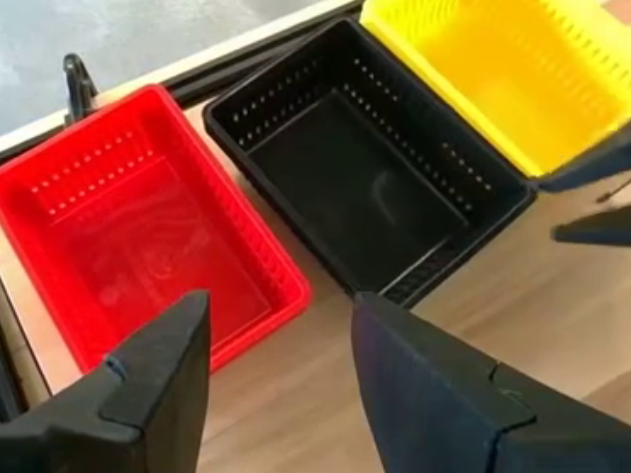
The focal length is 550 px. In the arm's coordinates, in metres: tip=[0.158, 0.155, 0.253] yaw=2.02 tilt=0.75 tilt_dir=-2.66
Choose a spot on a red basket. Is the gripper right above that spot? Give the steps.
Red basket: pixel (139, 231)
Spot straight below the gripper: (272, 413)
Gap right in the picture ~ -0.083 m
Gap up in the picture ~ 0.110 m
Picture right, in the arm's axes = (cos(yaw), sin(yaw)) = (cos(2.02), sin(2.02)) = (-0.434, 0.901)
Picture up, in the arm's axes = (-sin(yaw), cos(yaw)) = (-0.901, -0.434)
Move = gap right * picture right + gap up * picture up = -0.083 * (-0.434, 0.901) + 0.110 * (-0.901, -0.434) = (-0.063, -0.123) m
Target = tip + move = (0.158, 0.155) + (-0.063, -0.123) = (0.095, 0.032) m
Distance to move = sqrt((-0.063)**2 + (-0.123)**2) = 0.138 m
Lined up (within 0.02 m)? 0.138 >= 0.02, so no
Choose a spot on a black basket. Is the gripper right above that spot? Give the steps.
Black basket: pixel (368, 155)
Spot straight below the gripper: (272, 413)
Gap right in the picture ~ 0.071 m
Gap up in the picture ~ 0.168 m
Picture right, in the arm's axes = (cos(yaw), sin(yaw)) = (cos(2.02), sin(2.02)) = (-0.434, 0.901)
Picture up, in the arm's axes = (-sin(yaw), cos(yaw)) = (-0.901, -0.434)
Move = gap right * picture right + gap up * picture up = 0.071 * (-0.434, 0.901) + 0.168 * (-0.901, -0.434) = (-0.182, -0.009) m
Target = tip + move = (0.158, 0.155) + (-0.182, -0.009) = (-0.024, 0.146) m
Distance to move = sqrt((-0.182)**2 + (-0.009)**2) = 0.182 m
Lined up (within 0.02 m)? 0.182 >= 0.02, so no
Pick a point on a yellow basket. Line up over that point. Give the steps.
Yellow basket: pixel (523, 44)
Spot straight below the gripper: (272, 413)
Gap right in the picture ~ 0.180 m
Gap up in the picture ~ 0.238 m
Picture right, in the arm's axes = (cos(yaw), sin(yaw)) = (cos(2.02), sin(2.02)) = (-0.434, 0.901)
Picture up, in the arm's axes = (-sin(yaw), cos(yaw)) = (-0.901, -0.434)
Move = gap right * picture right + gap up * picture up = 0.180 * (-0.434, 0.901) + 0.238 * (-0.901, -0.434) = (-0.293, 0.059) m
Target = tip + move = (0.158, 0.155) + (-0.293, 0.059) = (-0.135, 0.214) m
Distance to move = sqrt((-0.293)**2 + 0.059**2) = 0.299 m
Lined up already (within 0.02 m)? 0.299 >= 0.02, so no
